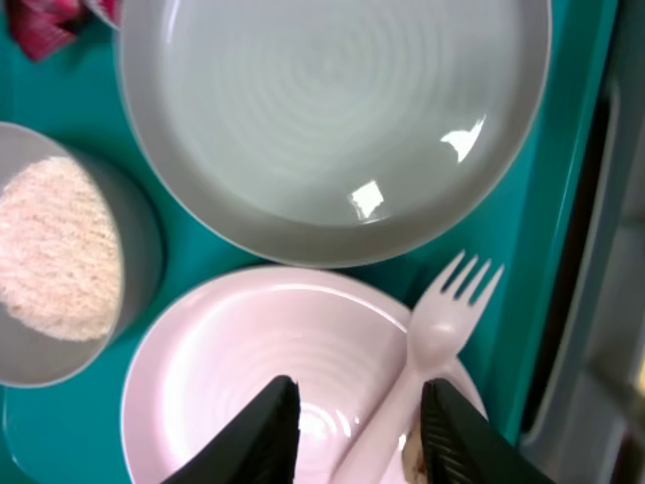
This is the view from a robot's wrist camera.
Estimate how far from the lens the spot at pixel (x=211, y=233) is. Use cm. Roughly 23.3 cm.
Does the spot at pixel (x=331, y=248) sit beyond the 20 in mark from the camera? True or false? False.
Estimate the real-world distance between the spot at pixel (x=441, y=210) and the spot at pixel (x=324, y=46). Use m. Roughly 0.094 m.
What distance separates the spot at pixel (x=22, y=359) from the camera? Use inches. Roughly 9.1 in.
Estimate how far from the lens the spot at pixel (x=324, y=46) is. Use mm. Roughly 203 mm.
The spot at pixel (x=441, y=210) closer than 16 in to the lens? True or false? True.
